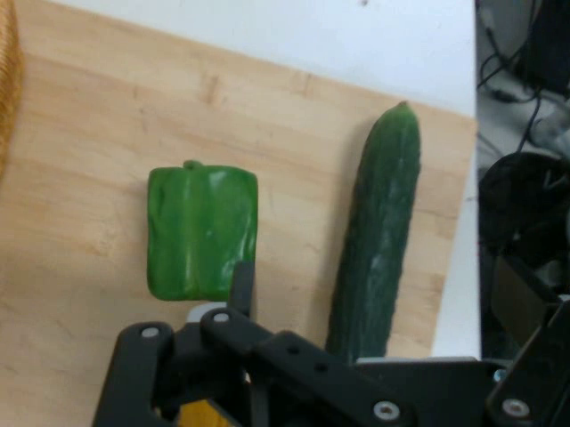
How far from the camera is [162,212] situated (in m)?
0.30

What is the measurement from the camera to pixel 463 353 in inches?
13.92

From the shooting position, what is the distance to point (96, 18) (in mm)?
390

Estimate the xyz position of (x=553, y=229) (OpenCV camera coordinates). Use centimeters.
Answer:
(36.7, 2.2, 74.5)

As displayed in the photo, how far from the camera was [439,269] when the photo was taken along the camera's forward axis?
355mm

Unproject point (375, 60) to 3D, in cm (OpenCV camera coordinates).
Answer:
(6.6, -11.2, 39.7)

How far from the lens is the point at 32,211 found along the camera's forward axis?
0.35 meters

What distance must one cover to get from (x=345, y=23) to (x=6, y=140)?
249 mm

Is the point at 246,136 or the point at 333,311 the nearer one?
the point at 333,311

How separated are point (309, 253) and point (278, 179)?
56mm

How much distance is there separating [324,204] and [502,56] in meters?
0.94

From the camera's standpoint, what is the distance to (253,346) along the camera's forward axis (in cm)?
11.9

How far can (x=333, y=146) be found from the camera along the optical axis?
0.37 m

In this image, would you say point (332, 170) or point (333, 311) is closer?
point (333, 311)

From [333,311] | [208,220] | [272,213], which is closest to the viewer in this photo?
[208,220]

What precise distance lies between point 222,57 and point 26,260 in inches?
7.48

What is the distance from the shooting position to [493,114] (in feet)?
3.59

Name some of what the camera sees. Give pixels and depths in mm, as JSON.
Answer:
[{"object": "long dark cucumber", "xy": [378, 231], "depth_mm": 319}, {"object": "green pepper", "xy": [202, 231], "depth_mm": 294}]
